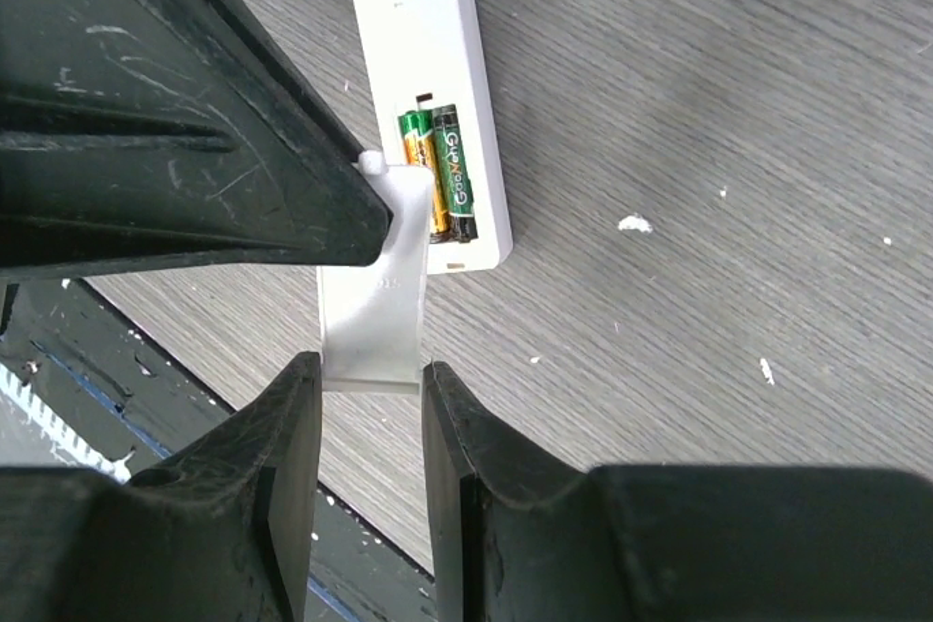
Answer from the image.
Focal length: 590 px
Input: How far must you still advance to be level with the remote in cm? Leave out the unit.
Output: 10.2
Input: The remote: left or right of the hand?
Output: right
Input: Do you know how far the fingertips are from the cover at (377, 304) in cm? Leave out the unit.
Output: 2.1
